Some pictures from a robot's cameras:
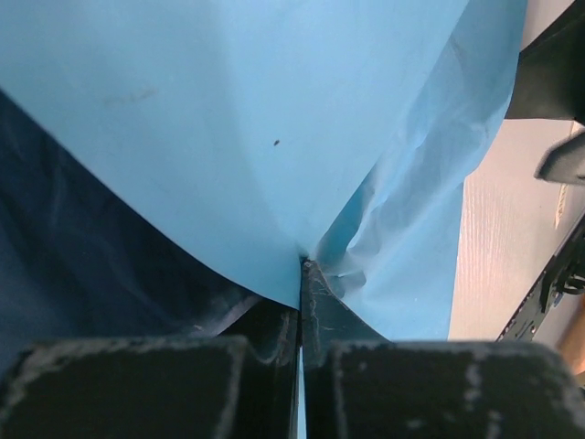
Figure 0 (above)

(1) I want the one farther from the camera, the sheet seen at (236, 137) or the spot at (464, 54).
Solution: The spot at (464, 54)
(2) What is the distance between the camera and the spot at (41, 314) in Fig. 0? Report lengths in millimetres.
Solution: 99 millimetres
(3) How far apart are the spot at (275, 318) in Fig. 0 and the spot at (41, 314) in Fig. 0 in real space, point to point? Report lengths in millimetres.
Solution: 60 millimetres
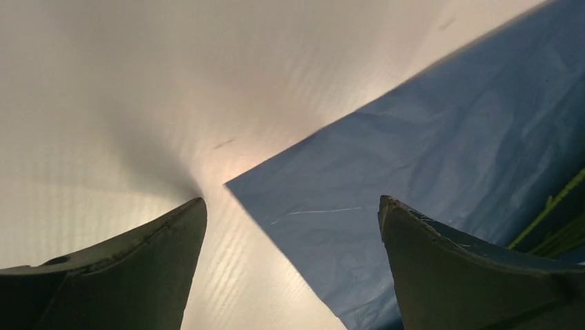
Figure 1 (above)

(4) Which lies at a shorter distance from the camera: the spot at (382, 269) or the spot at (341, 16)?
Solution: The spot at (341, 16)
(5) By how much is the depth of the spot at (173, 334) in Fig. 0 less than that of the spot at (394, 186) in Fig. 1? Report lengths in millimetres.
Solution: 71 millimetres
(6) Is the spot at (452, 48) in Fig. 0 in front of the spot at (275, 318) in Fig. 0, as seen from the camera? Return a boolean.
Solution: False
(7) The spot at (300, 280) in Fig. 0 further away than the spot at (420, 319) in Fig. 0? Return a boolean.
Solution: False
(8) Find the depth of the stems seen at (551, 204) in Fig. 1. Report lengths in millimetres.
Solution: 291 millimetres
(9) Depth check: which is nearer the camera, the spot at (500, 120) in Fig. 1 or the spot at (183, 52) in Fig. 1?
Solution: The spot at (183, 52) in Fig. 1
